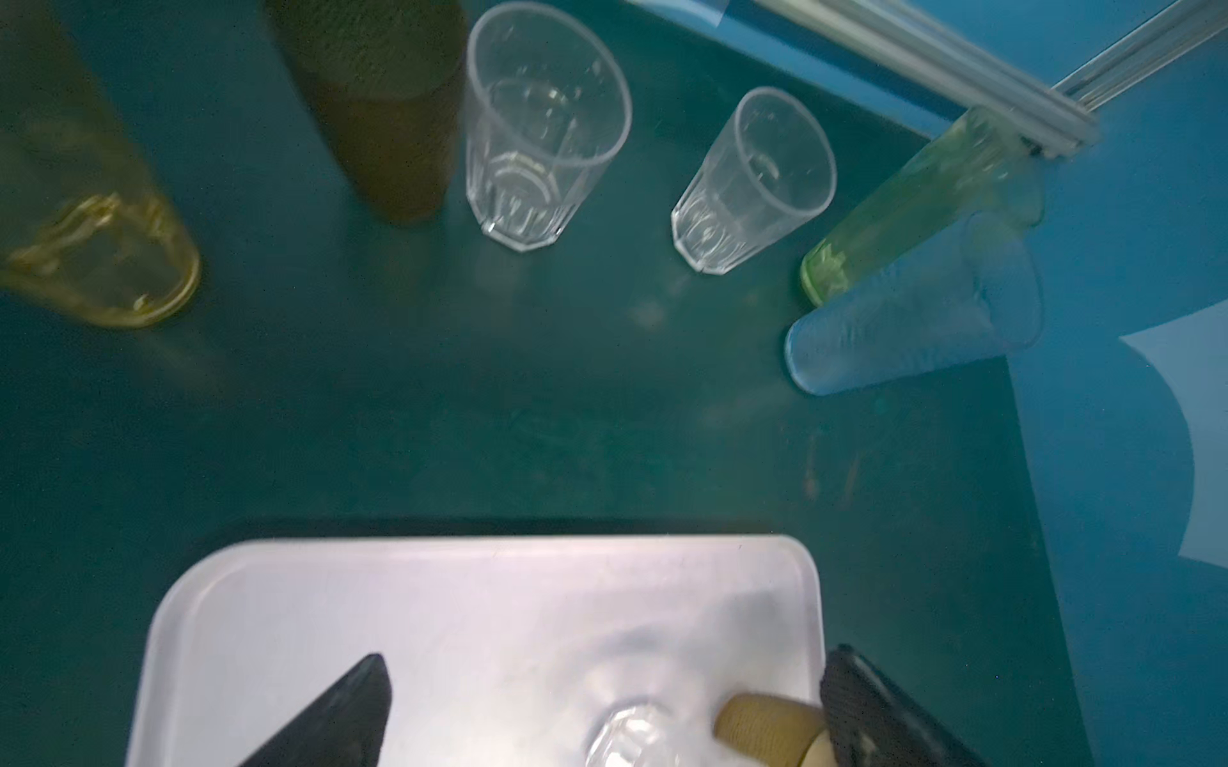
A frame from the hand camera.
Operator: Does the pale blue tumbler measure wider than 4 inches across?
1) Yes
2) No
Robot: 2) No
Operator: Estimate how far from the lens the pale blue tumbler is.
1) 9.9 inches
2) 21.7 inches
Robot: 1) 9.9 inches
